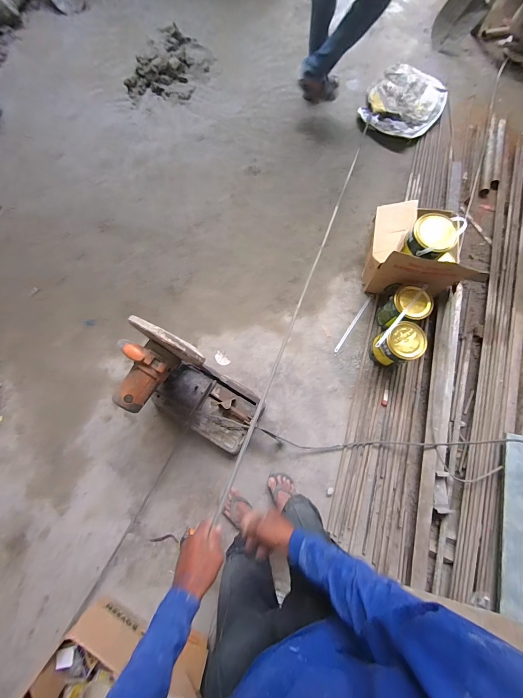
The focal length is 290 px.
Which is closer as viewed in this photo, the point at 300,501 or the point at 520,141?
the point at 300,501

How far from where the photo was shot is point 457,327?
1438mm

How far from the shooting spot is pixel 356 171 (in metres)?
1.718

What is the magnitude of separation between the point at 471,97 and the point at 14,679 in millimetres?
3752

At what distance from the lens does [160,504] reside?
126.3 cm

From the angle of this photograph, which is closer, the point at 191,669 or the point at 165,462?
the point at 191,669

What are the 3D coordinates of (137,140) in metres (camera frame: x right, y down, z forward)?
(-0.716, -1.200, 1.700)

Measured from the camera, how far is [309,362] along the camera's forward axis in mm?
1444

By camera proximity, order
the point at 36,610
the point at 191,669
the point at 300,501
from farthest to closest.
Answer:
1. the point at 36,610
2. the point at 191,669
3. the point at 300,501

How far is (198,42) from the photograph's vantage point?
195.1 cm

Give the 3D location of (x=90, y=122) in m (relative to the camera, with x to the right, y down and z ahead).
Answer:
(-1.004, -1.323, 1.724)

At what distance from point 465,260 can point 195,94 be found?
1889 mm

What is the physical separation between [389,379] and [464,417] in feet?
1.207

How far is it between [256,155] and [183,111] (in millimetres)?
548

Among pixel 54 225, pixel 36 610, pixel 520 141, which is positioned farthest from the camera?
pixel 520 141

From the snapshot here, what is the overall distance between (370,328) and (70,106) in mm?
2169

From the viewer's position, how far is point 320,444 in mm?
1354

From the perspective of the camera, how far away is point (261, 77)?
188.8cm

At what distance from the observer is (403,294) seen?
1284 millimetres

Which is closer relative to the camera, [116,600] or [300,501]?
[300,501]

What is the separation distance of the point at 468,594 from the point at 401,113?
8.174ft

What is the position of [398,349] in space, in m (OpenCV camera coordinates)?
(0.570, 0.005, 1.226)

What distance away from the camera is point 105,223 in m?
1.570
